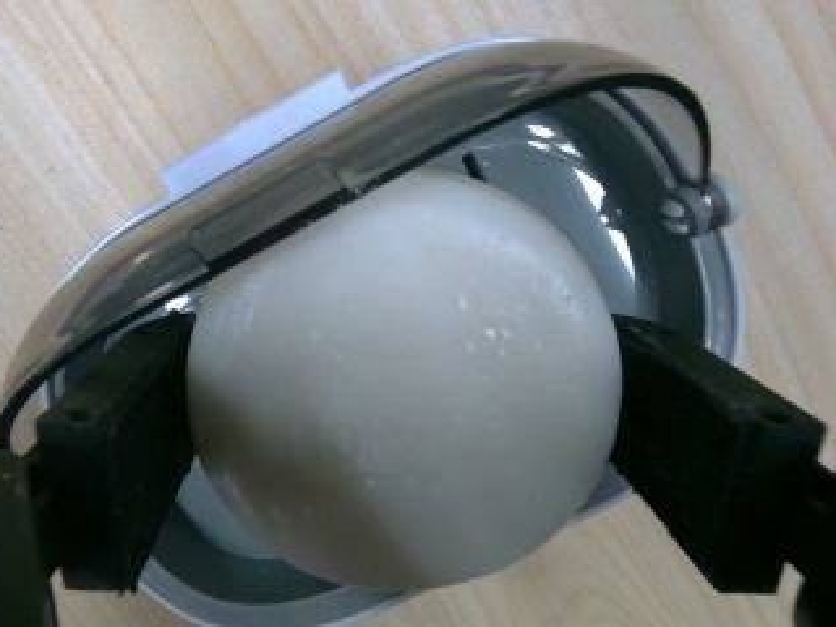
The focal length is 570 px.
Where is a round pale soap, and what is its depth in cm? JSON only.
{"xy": [403, 372], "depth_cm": 7.5}
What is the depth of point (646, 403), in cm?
8.3
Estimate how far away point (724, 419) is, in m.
0.068
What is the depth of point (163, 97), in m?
0.135
